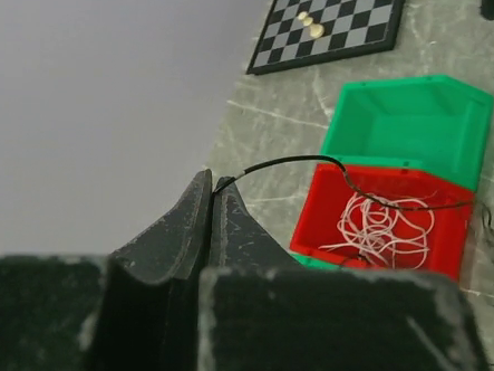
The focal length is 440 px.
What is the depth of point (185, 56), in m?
0.865
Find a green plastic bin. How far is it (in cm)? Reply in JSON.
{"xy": [426, 124], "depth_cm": 57.8}
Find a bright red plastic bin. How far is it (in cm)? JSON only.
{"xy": [394, 183], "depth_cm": 51.0}
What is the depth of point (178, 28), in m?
0.855
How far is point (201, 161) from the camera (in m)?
0.889
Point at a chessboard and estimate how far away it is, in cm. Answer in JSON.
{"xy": [356, 8], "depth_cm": 75.6}
